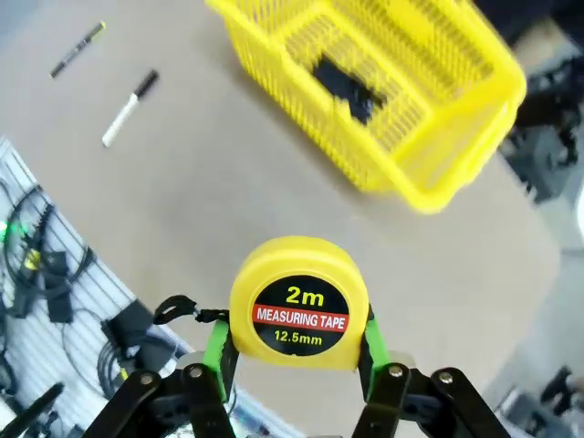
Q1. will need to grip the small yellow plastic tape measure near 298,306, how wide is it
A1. 0.051 m or so.

